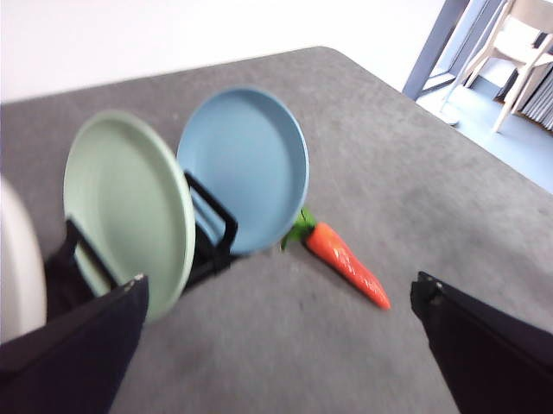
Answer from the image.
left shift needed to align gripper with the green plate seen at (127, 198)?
yep
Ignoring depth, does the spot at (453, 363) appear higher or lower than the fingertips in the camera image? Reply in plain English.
In the camera image, the spot at (453, 363) appears lower than the fingertips.
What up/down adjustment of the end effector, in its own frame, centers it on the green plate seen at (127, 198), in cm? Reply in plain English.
Move 6.5 cm down.
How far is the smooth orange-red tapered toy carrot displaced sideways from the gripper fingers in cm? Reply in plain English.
Something like 4.7 cm right.
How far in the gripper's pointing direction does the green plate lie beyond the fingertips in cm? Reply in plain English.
About 27.7 cm.
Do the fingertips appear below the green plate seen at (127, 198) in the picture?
Yep.
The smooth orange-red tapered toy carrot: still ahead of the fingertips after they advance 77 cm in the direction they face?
nope
